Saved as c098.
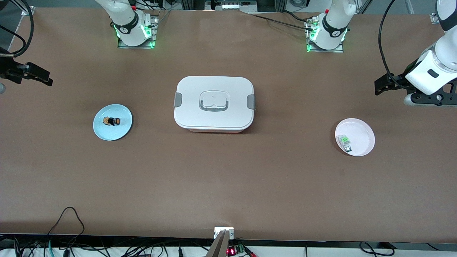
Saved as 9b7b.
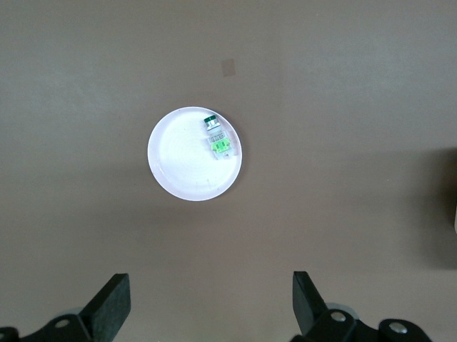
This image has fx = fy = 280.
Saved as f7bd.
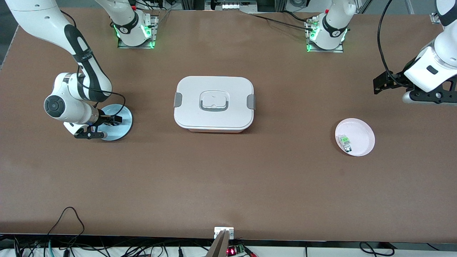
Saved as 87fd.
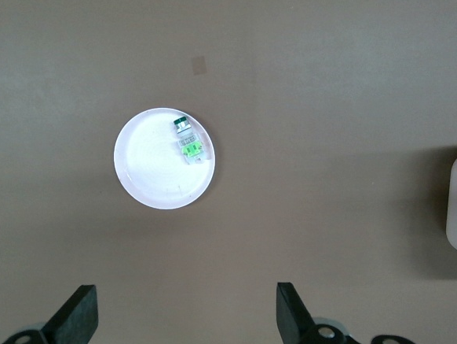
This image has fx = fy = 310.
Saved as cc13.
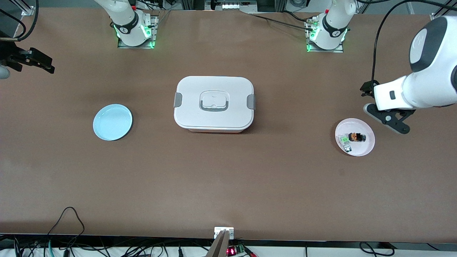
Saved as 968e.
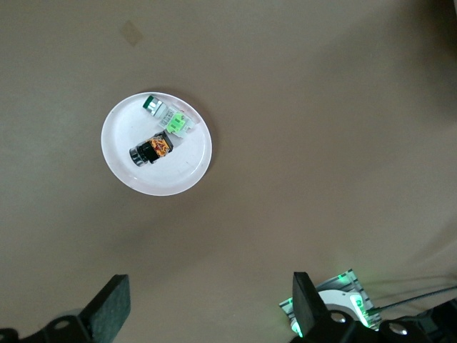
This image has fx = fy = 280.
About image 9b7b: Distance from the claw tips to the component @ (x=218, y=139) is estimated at thirty-eight centimetres.
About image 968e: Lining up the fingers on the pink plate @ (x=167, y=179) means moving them eleven centimetres to the left and two centimetres up.
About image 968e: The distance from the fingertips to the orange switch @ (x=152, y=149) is thirty-three centimetres.
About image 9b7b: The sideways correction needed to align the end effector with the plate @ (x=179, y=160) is nine centimetres to the left.
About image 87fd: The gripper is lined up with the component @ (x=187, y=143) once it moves three centimetres to the left and nine centimetres up.
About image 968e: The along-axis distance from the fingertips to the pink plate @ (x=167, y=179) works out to thirty-five centimetres.
